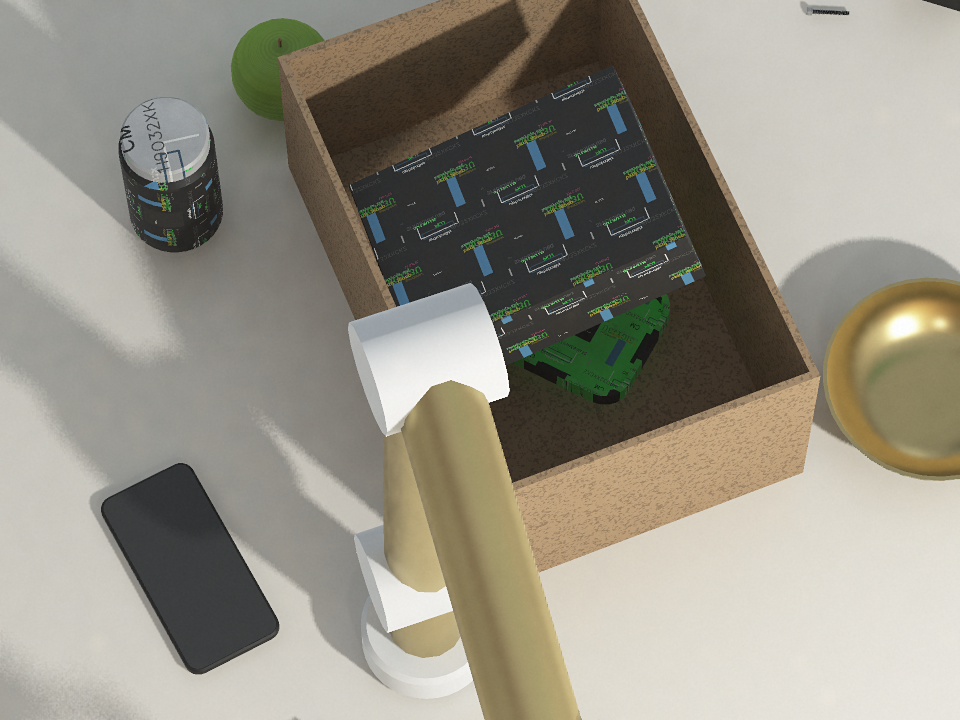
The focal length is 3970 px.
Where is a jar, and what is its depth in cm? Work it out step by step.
Location: (170, 174)
Edges: (124, 182), (217, 166)
Size in pixels = sqrt((217 - 124)**2 + (182 - 166)**2) = 94 px
Actual size ~ 6.9 cm
Depth = focal length * actual size / size in pixels = 3970 * 6.9 / 94 = 291.4 cm
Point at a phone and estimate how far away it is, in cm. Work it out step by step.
Location: (190, 568)
Edges: (145, 592), (234, 543)
Size in pixels = sqrt((234 - 145)**2 + (592 - 543)**2) = 102 px
Actual size ~ 7.4 cm
Depth = focal length * actual size / size in pixels = 3970 * 7.4 / 102 = 288.0 cm
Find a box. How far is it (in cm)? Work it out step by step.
Location: (534, 217)
Edges: (390, 291), (660, 170)
Size in pixels = sqrt((660 - 390)**2 + (291 - 170)**2) = 296 px
Actual size ~ 20.9 cm
Depth = focal length * actual size / size in pixels = 3970 * 20.9 / 296 = 280.3 cm
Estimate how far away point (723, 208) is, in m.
2.840
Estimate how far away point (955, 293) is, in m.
2.942
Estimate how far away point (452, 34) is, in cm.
293.4
